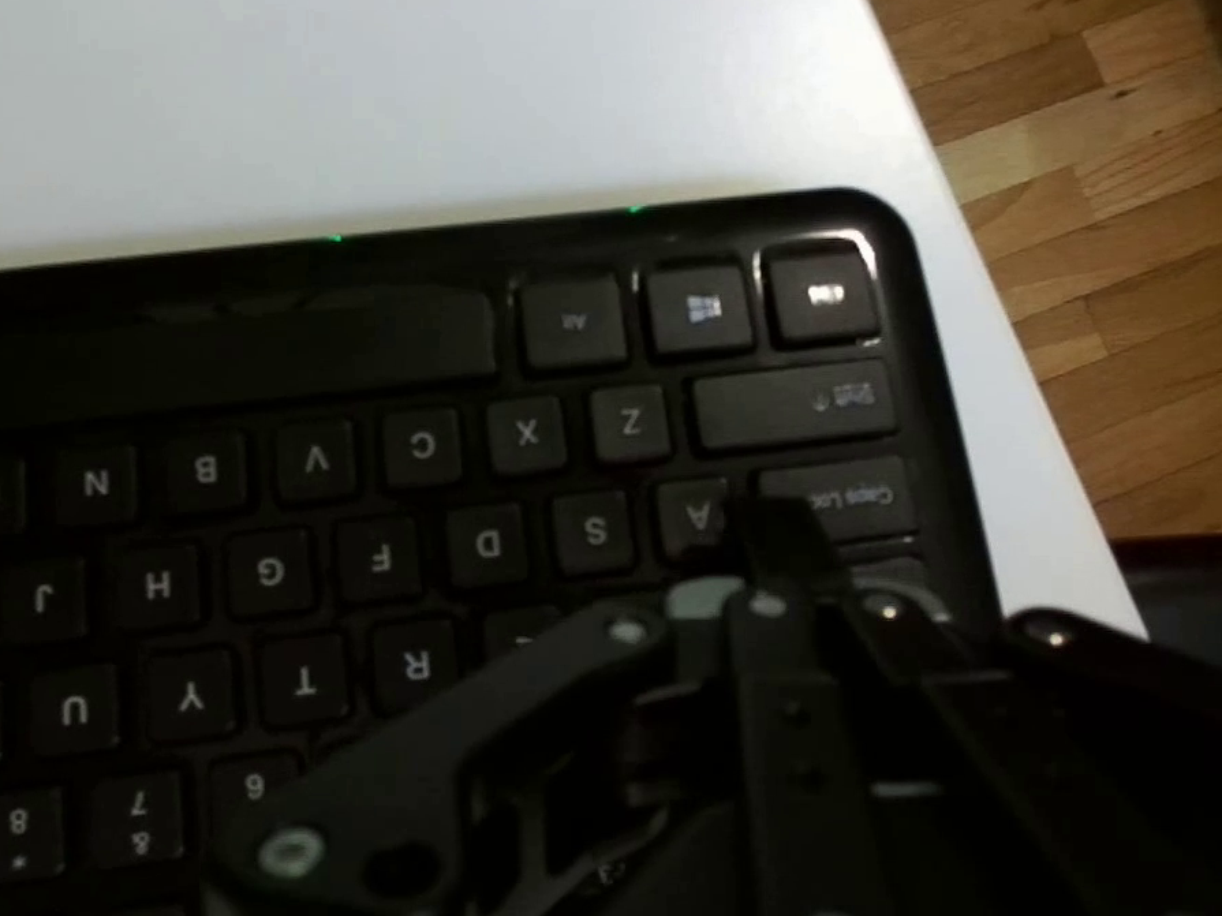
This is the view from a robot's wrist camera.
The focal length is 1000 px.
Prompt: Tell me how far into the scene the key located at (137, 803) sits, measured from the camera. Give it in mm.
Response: From the lens, the key located at (137, 803) is about 166 mm away.

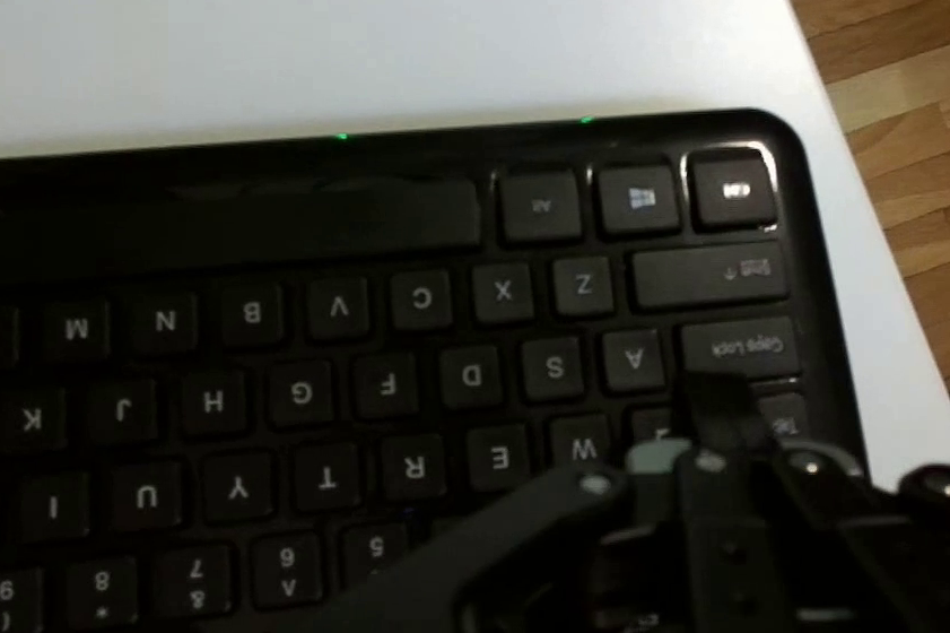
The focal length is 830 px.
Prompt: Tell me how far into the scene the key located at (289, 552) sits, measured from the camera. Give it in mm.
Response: From the lens, the key located at (289, 552) is about 179 mm away.

